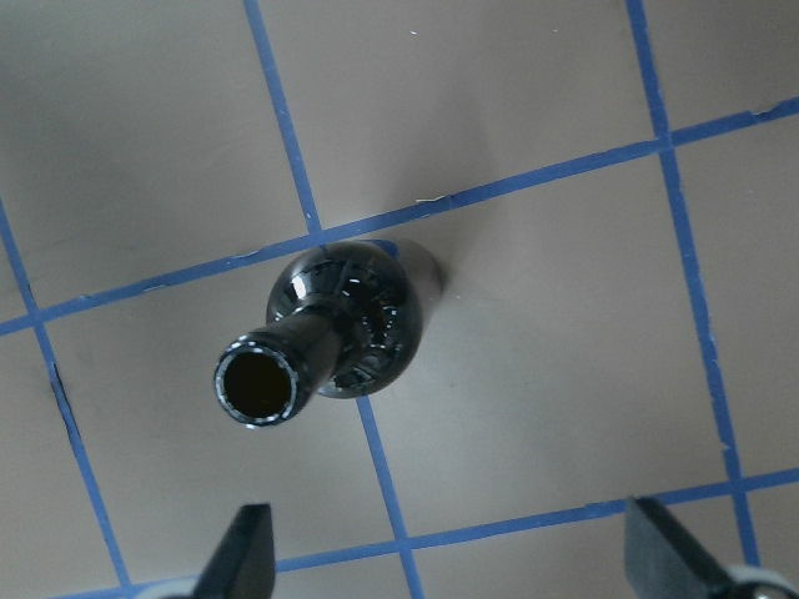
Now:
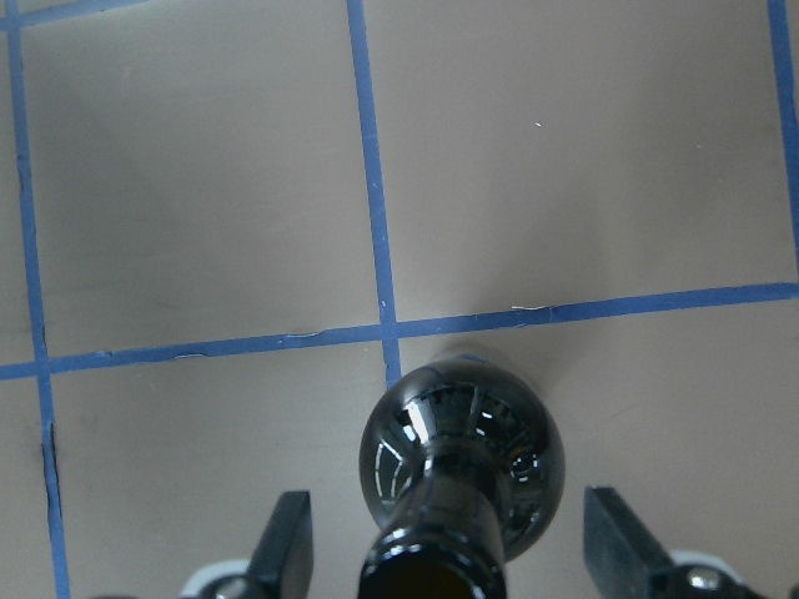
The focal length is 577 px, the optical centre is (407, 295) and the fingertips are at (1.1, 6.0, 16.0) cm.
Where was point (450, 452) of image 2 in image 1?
[316, 308]
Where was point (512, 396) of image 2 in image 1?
[379, 266]
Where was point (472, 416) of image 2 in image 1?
[341, 281]
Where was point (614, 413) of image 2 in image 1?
[515, 278]
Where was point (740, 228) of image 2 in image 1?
[601, 99]
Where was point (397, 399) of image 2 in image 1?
[287, 277]
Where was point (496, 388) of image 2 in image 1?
[367, 261]
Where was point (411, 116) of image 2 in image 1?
[302, 44]
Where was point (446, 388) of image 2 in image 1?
[326, 262]
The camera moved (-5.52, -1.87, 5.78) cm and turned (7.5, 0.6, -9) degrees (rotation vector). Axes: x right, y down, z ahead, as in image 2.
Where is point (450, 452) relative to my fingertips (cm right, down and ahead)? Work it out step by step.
Same point in image 1: (316, 308)
Lens distortion: small
Without the rotation = (316, 308) rotated by (-7.5, -0.6, 9) degrees = (302, 369)
Disparity in x = 302 − 450 = -148 px
Pixels from centre = 302 − 407 = -105 px
Depth = (focal length × move right − pixels from centre × move ahead) ÷ disparity = (577 × (-5.52) − (-105) × 5.78) ÷ (-148) = (-3185.04 − (-606.9)) ÷ (-148) = -2578.14 ÷ (-148) = 17.4 cm
Right of the camera = (x − centre x) × depth ÷ focal length = (450 − 407) × 17.4 ÷ 577 = 1.3 cm
Down from the camera = (y − centre y) × depth ÷ focal length = (452 − 295) × 17.4 ÷ 577 = 4.7 cm
Offset = (right, down, depth) − fingertips = (1.3, 4.7, 17.4) − (1.1, 6.0, 16.0) = (0.2, -1.3, 1.4) cm
Between the fingers? no
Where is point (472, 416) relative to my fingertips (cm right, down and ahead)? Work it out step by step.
Same point in image 1: (341, 281)
Lens distortion: small
Without the rotation = (341, 281) rotated by (-7.5, -0.6, 9) degrees = (332, 346)
Disparity in x = 332 − 472 = -140 px
Pixels from centre = 332 − 407 = -75 px
Depth = (focal length × move right − pixels from centre × move ahead) ÷ disparity = (577 × (-5.52) − (-75) × 5.78) ÷ (-140) = (-3185.04 − (-433.5)) ÷ (-140) = -2751.54 ÷ (-140) = 19.7 cm
Right of the camera = (x − centre x) × depth ÷ focal length = (472 − 407) × 19.7 ÷ 577 = 2.2 cm
Down from the camera = (y − centre y) × depth ÷ focal length = (416 − 295) × 19.7 ÷ 577 = 4.1 cm
Offset = (right, down, depth) − fingertips = (2.2, 4.1, 19.7) − (1.1, 6.0, 16.0) = (1.1, -1.9, 3.7) cm
Between the fingers? no
